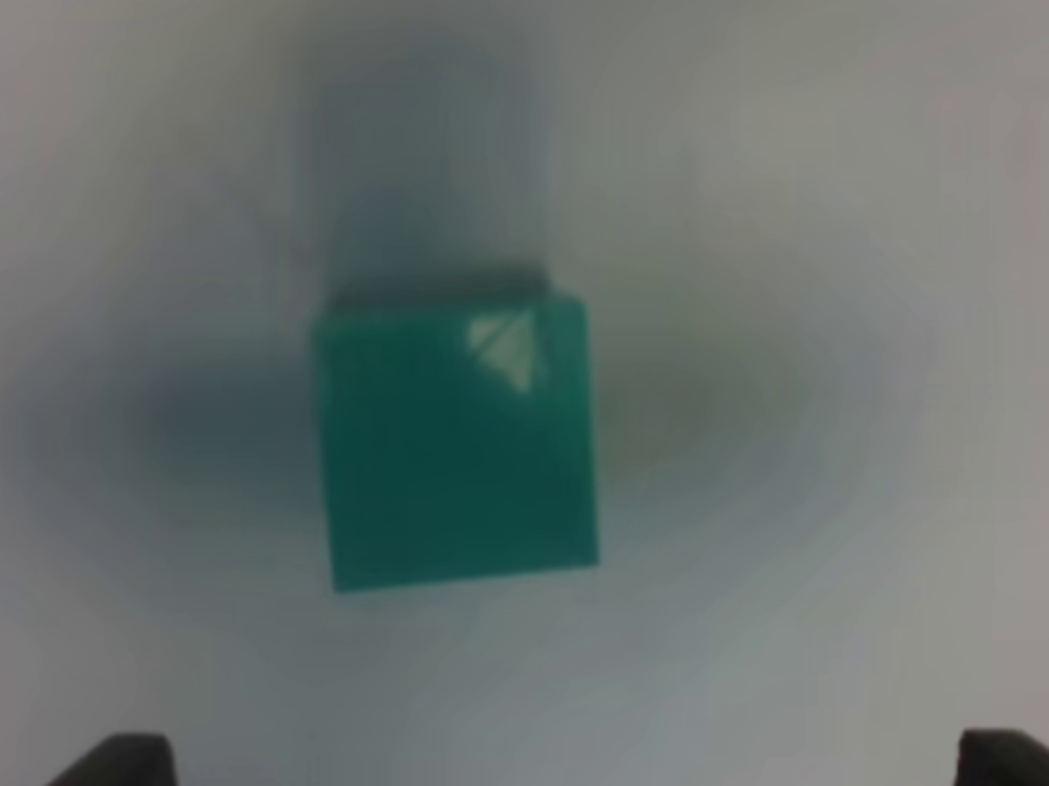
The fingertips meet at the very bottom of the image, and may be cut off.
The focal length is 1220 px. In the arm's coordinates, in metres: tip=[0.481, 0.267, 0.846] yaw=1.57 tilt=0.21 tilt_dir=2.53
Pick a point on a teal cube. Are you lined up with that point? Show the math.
Teal cube: pixel (456, 440)
Going straight down, the gripper lands at: (521, 593)
Error right in the image ~ -0.009 m
Error up in the image ~ 0.023 m
Image right, in the arm's axes = (cos(yaw), sin(yaw)) = (cos(1.57), sin(1.57)) = (0.001, 1.000)
Image up, in the arm's axes = (-sin(yaw), cos(yaw)) = (-1.000, 0.001)
Move = error right * image right + error up * image up = -0.009 * (0.001, 1.000) + 0.023 * (-1.000, 0.001) = (-0.023, -0.009) m
Goal = tip + move = (0.481, 0.267) + (-0.023, -0.009) = (0.458, 0.258) m
Distance to move = sqrt((-0.023)**2 + (-0.009)**2) = 0.025 m
Lined up (within 0.02 m)? 0.025 >= 0.02, so no
